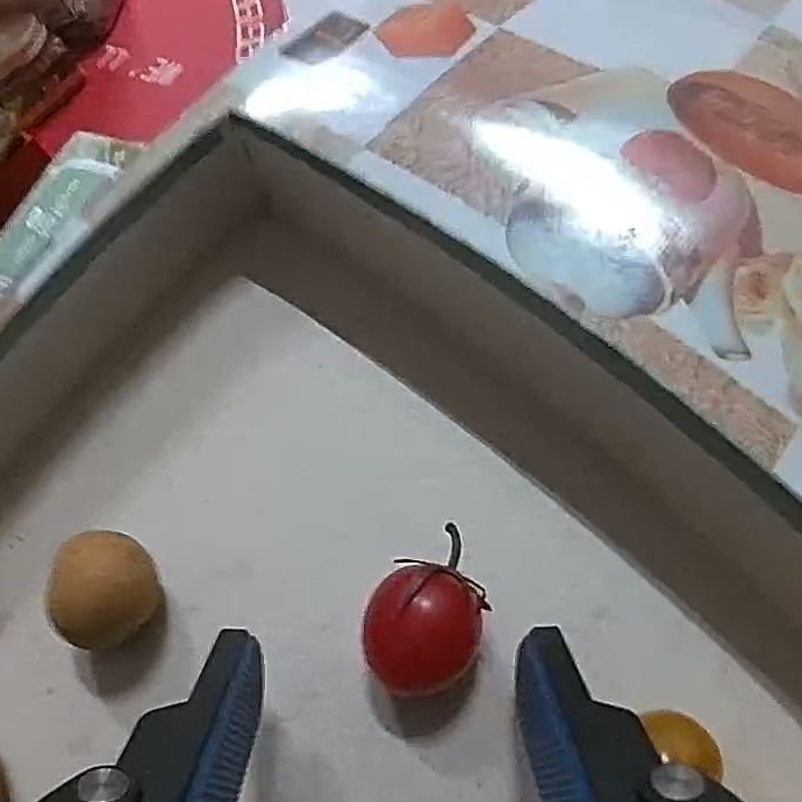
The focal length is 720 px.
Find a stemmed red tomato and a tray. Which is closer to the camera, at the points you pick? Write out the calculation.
Stemmed red tomato: at (422, 636), depth ≈ 12.3 cm
Tray: at (288, 165), depth ≈ 15.0 cm
Compare the depths: 12.3 < 15.0
Closer: stemmed red tomato
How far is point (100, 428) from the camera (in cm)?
16.8
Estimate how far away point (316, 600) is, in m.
0.146
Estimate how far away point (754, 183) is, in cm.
15.9
